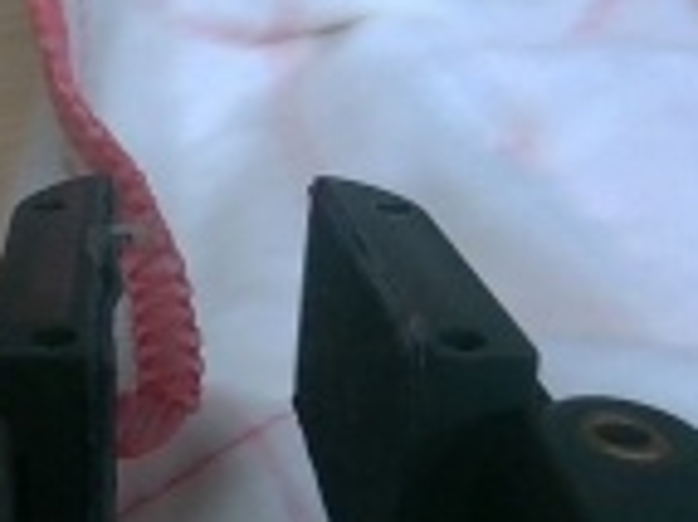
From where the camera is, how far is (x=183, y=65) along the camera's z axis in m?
0.178

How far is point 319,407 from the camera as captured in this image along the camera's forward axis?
0.100 m

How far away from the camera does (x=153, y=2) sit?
18.0 centimetres

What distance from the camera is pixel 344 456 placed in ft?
0.304

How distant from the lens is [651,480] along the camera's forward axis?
0.237 ft

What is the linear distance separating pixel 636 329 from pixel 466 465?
10.8 centimetres

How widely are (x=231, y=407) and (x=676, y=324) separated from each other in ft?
0.244

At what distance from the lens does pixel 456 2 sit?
0.636 feet

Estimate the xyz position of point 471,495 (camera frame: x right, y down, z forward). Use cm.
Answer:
(0.8, 1.7, 8.2)

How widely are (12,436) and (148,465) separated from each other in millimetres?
77

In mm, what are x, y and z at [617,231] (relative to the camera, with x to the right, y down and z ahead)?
(41, -5, 184)

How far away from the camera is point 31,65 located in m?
0.177

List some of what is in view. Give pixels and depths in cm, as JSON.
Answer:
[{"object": "cloth", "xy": [441, 17], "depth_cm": 19.2}]

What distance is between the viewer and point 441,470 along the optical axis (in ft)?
0.264

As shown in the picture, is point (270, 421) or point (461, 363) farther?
point (270, 421)

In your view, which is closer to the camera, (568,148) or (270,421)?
(270,421)

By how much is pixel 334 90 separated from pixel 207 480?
7.0 cm
